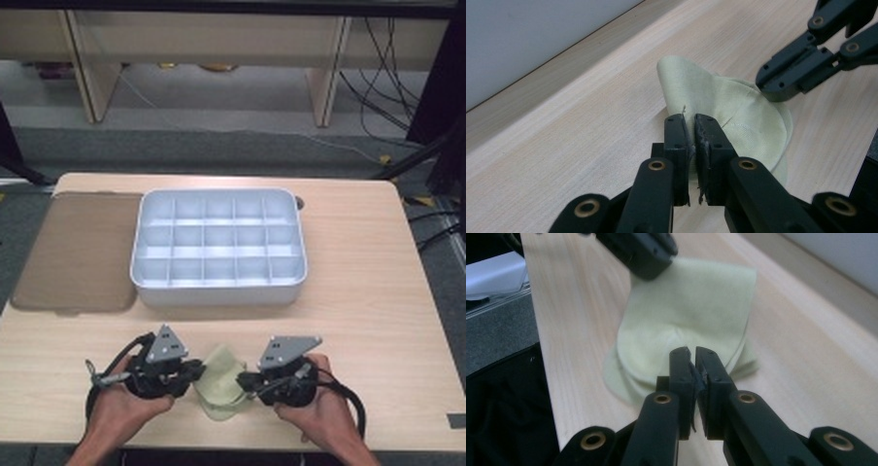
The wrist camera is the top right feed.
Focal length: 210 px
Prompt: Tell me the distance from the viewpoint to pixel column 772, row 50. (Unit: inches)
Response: 8

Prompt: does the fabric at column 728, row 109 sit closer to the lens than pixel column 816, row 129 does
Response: Yes

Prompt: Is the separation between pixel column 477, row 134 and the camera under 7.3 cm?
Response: No

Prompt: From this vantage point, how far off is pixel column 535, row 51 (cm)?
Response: 16

